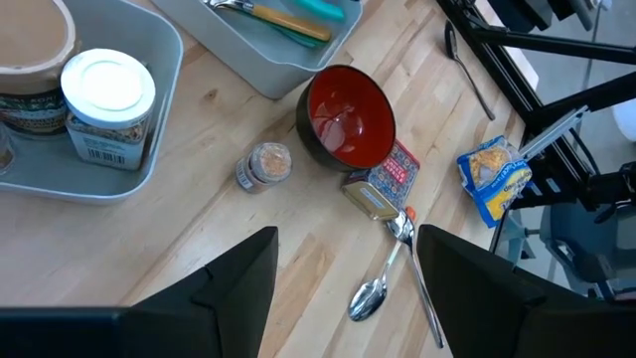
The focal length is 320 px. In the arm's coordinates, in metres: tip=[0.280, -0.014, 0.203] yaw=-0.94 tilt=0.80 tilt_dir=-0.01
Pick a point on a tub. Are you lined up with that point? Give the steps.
Tub: at (29, 50)
Going straight down, the gripper lands at: (205, 256)
Offset right in the image ≈ -0.120 m
Offset up in the image ≈ 0.095 m
Image right, in the arm's axes = (cos(yaw), sin(yaw)) = (cos(-0.94), sin(-0.94)) = (0.590, -0.808)
Image up, in the arm's axes = (-sin(yaw), cos(yaw)) = (0.808, 0.590)
Move = offset right · image right + offset up · image up = -0.120 · (0.590, -0.808) + 0.095 · (0.808, 0.590) = (0.006, 0.153) m
New position = tip + move = (0.280, -0.014) + (0.006, 0.153) = (0.286, 0.139) m
Length of the move = √(0.006² + 0.153²) = 0.153 m
Lined up (within 0.02 m)? 0.153 ≥ 0.02, so no
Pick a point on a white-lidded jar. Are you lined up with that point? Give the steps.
White-lidded jar: at (107, 104)
Going straight down, the gripper lands at: (205, 256)
Offset right in the image ≈ -0.084 m
Offset up in the image ≈ 0.076 m
Image right, in the arm's axes = (cos(yaw), sin(yaw)) = (cos(-0.94), sin(-0.94)) = (0.590, -0.808)
Image up, in the arm's axes = (-sin(yaw), cos(yaw)) = (0.808, 0.590)
Move = offset right · image right + offset up · image up = -0.084 · (0.590, -0.808) + 0.076 · (0.808, 0.590) = (0.012, 0.113) m
New position = tip + move = (0.280, -0.014) + (0.012, 0.113) = (0.292, 0.099) m
Length of the move = √(0.012² + 0.113²) = 0.114 m
Lined up (within 0.02 m)? 0.114 ≥ 0.02, so no
